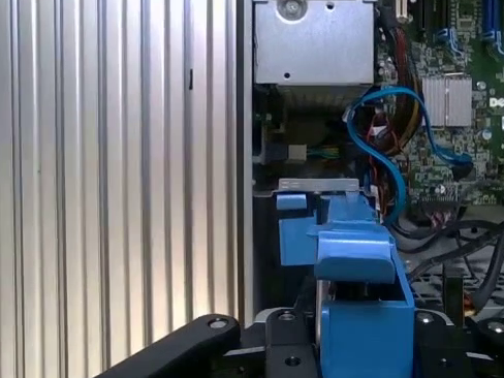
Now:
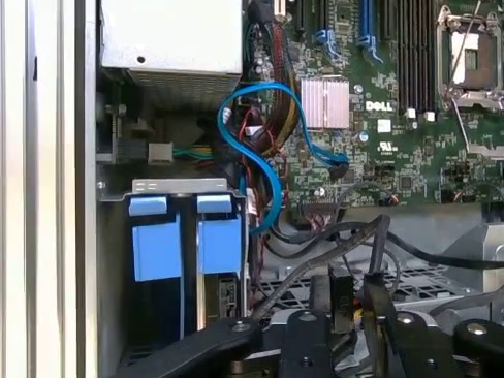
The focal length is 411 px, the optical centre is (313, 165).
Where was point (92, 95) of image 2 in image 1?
[249, 108]
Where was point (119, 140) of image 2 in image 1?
[266, 144]
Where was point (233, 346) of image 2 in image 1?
on the gripper
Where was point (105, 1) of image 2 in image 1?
[259, 27]
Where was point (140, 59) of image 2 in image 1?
[287, 75]
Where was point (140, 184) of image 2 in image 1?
[285, 182]
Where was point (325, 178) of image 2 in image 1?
[446, 175]
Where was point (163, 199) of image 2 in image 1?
[303, 196]
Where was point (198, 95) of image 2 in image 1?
[329, 100]
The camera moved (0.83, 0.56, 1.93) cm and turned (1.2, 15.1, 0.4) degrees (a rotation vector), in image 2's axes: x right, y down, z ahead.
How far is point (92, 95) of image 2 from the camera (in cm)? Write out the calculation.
In image 1: (249, 108)
Lens distortion: small
Without the rotation = (249, 108) rotated by (-1.2, -15.1, -0.4) degrees = (130, 113)
Shift in x = 130 − 92 = 38 px
Pixels from centre = 130 − 313 = -183 px
Depth = (focal length × move right − pixels from centre × move ahead) / shift = (411 × 0.83 − (-183) × 1.93) / 38 = (341.13 − (-353.19)) / 38 = 694.32 / 38 = 18.3 cm
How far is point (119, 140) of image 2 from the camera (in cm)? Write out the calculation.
In image 1: (266, 144)
Lens distortion: small
Without the rotation = (266, 144) rotated by (-1.2, -15.1, -0.4) degrees = (150, 152)
Shift in x = 150 − 119 = 31 px
Pixels from centre = 150 − 313 = -163 px
Depth = (focal length × move right − pixels from centre × move ahead) / shift = (411 × 0.83 − (-163) × 1.93) / 31 = (341.13 − (-314.59)) / 31 = 655.72 / 31 = 21.2 cm
